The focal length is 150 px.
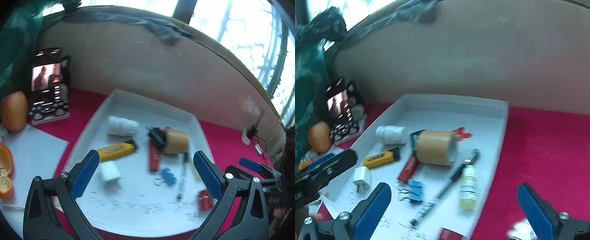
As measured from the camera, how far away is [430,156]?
0.206m

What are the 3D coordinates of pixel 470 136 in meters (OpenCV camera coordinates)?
(0.050, 0.029, 0.265)

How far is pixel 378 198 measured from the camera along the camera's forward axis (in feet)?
0.268

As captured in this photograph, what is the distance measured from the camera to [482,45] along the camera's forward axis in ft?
0.866

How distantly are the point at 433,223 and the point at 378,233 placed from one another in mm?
85

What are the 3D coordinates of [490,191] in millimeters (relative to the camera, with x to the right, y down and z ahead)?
(63, 94, 178)

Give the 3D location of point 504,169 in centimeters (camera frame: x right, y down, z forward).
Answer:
(9.1, 7.2, 19.9)

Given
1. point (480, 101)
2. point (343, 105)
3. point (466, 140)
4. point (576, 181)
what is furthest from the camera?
point (343, 105)

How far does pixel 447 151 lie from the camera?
0.666 ft

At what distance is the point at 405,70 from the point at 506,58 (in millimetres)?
238

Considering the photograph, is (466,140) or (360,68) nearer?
(466,140)

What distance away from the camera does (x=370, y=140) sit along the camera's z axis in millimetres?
298

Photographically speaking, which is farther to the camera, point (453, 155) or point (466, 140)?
point (466, 140)

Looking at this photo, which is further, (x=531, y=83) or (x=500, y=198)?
(x=531, y=83)

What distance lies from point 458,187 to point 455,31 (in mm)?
280

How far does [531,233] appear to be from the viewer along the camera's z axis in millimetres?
106

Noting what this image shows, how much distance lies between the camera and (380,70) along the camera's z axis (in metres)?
0.386

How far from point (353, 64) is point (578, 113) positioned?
639mm

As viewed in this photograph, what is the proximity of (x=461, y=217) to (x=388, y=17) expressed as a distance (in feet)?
1.354

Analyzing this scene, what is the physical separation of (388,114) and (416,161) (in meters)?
0.158

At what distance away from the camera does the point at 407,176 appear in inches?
8.40

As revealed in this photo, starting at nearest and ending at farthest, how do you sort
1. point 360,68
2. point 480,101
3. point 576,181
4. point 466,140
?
1. point 576,181
2. point 466,140
3. point 480,101
4. point 360,68

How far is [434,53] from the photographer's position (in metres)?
0.310
